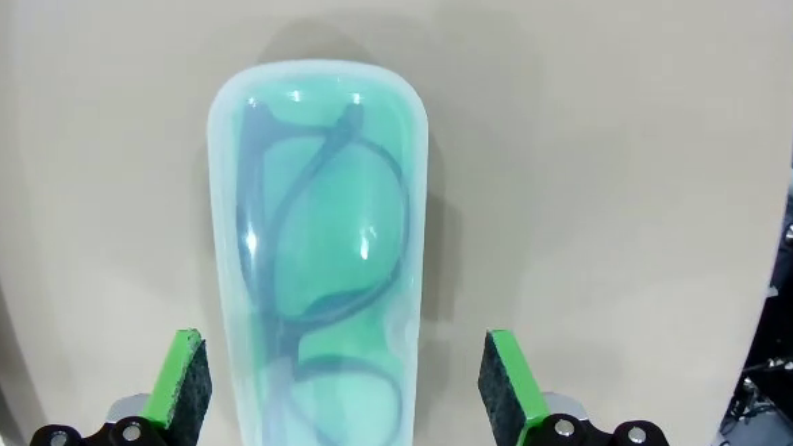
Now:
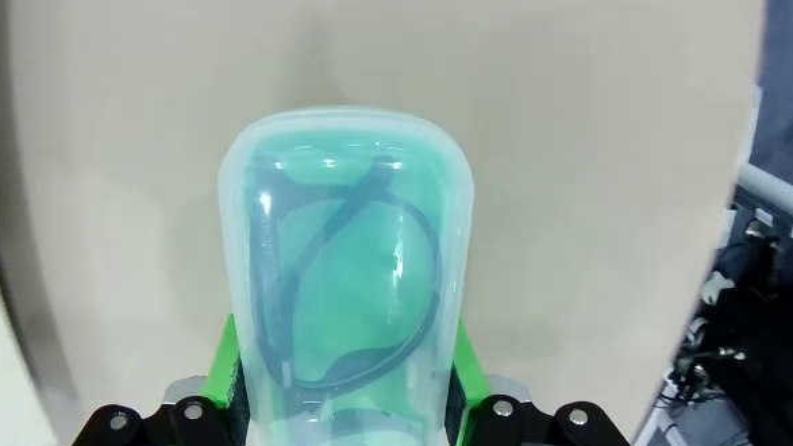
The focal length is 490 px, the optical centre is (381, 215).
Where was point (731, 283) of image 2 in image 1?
[775, 290]
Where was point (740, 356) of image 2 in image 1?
[790, 365]
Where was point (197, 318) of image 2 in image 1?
hidden
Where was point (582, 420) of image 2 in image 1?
on the gripper
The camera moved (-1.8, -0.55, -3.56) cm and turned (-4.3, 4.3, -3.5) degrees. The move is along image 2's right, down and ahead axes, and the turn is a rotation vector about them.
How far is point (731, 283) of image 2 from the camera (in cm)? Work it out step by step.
Same point in image 1: (775, 290)
Lens distortion: too large to triangulate
Estimated depth: about 116.8 cm
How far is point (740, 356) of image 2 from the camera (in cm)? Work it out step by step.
Same point in image 1: (790, 365)
Lens distortion: too large to triangulate
Estimated depth: about 102.8 cm
